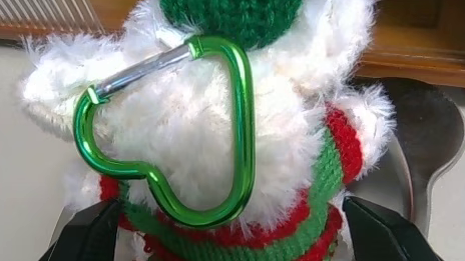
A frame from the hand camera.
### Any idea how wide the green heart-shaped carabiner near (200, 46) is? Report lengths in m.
0.044m.

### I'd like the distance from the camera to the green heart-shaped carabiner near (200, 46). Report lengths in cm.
8.7cm.

